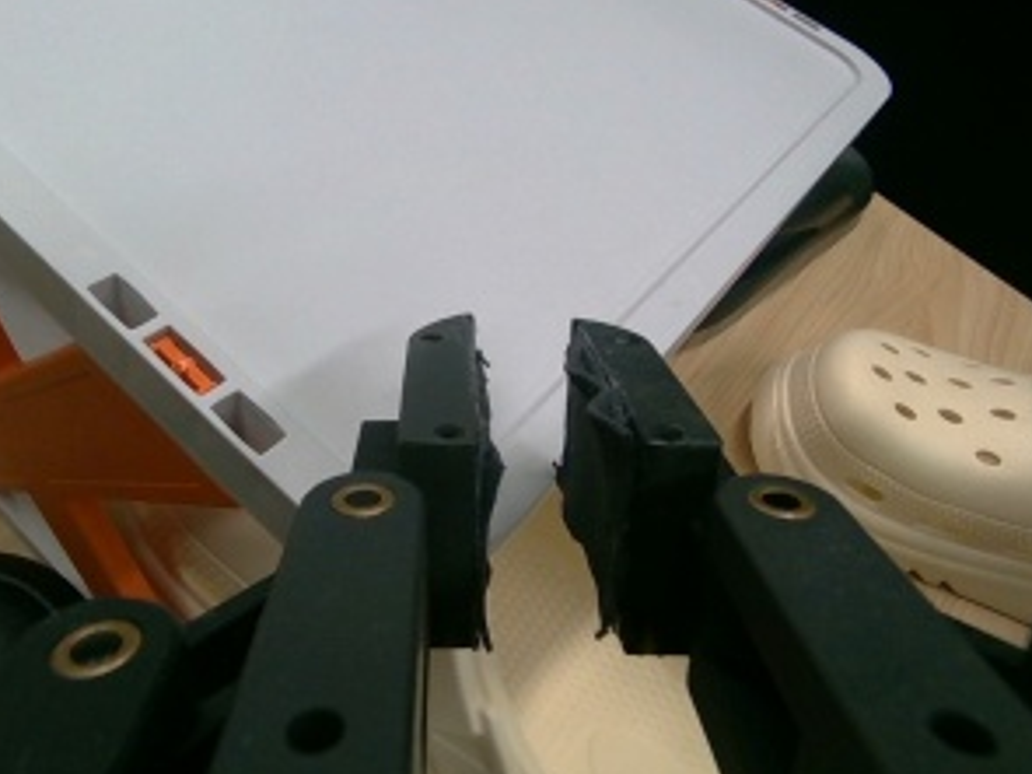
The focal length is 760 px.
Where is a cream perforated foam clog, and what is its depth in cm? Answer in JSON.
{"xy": [1005, 471], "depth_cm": 30.1}
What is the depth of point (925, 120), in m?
0.820
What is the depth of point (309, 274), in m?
0.113
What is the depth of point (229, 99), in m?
0.141
